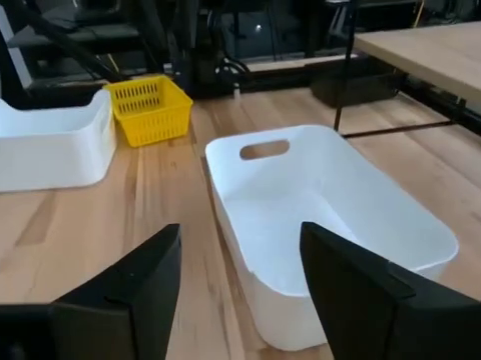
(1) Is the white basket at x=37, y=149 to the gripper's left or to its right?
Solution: Should be left.
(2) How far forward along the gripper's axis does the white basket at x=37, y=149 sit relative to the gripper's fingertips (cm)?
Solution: Around 26.1 cm to go.
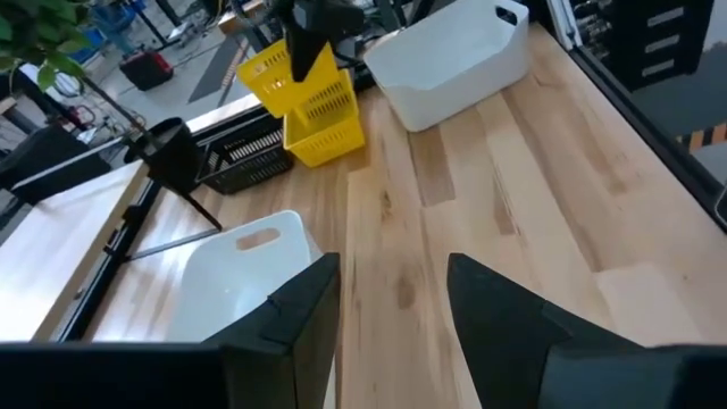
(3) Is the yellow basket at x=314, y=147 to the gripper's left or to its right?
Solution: Should be left.
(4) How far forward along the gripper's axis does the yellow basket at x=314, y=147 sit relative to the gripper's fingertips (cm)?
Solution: Around 42.6 cm to go.
